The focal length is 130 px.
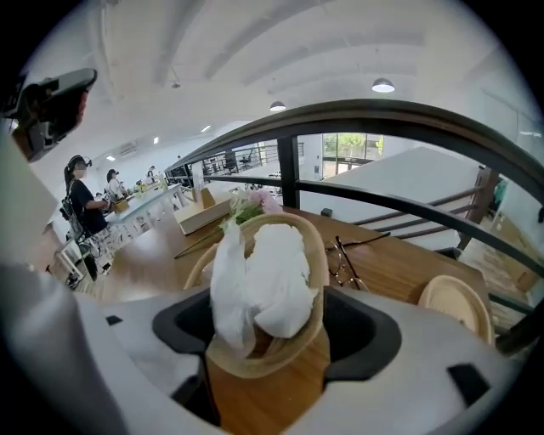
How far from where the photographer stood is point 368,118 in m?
0.204

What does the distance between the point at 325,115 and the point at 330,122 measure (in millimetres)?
24

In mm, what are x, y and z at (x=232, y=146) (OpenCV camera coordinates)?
(-202, -370, 586)

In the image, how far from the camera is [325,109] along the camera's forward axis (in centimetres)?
25.1

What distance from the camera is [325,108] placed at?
250 millimetres

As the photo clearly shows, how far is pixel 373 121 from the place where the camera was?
20.2 cm

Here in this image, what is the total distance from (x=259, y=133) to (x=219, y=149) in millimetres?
356

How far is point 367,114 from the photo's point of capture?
198 millimetres

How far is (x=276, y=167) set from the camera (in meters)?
6.253

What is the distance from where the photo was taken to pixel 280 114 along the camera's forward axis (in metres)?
0.330

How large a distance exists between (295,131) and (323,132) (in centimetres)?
9.0

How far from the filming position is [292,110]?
0.304 meters

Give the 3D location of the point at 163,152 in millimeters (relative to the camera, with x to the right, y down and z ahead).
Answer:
(-5921, -3651, 5296)

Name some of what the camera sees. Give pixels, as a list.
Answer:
- tissue (259, 280)
